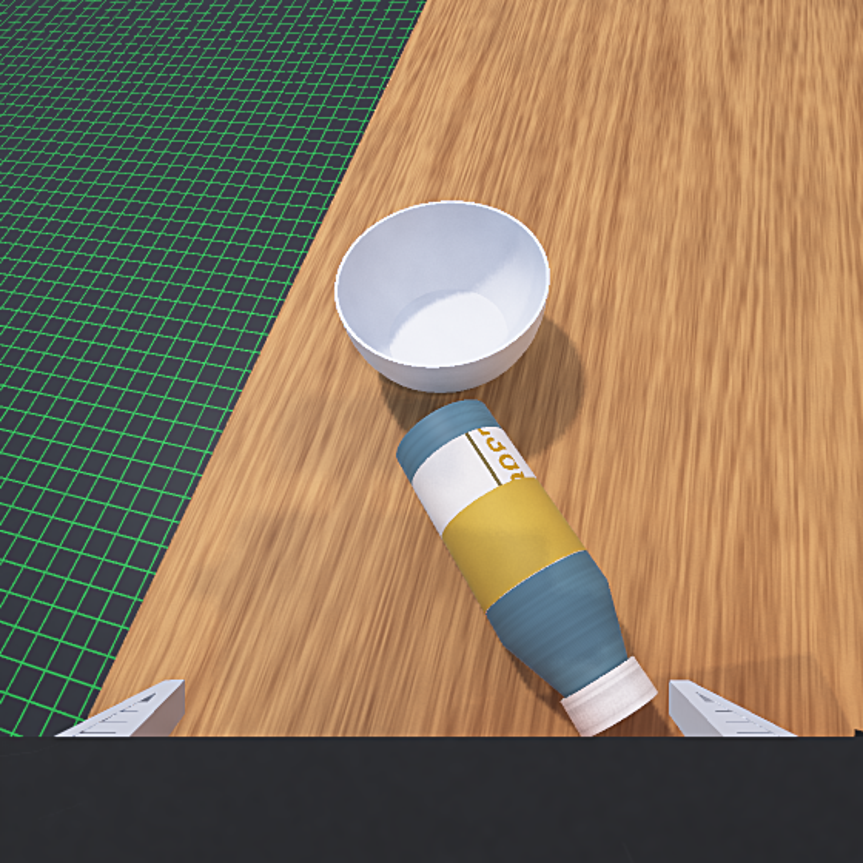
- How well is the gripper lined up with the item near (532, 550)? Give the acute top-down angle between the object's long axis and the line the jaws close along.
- 62 degrees.
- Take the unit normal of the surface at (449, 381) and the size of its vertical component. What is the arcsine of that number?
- 8 degrees.
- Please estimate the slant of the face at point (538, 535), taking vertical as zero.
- 74 degrees.
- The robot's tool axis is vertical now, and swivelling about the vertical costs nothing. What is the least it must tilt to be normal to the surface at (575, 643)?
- 23 degrees.
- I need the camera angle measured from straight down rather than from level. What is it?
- 28 degrees.
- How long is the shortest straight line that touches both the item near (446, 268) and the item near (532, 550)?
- 1.1 cm.
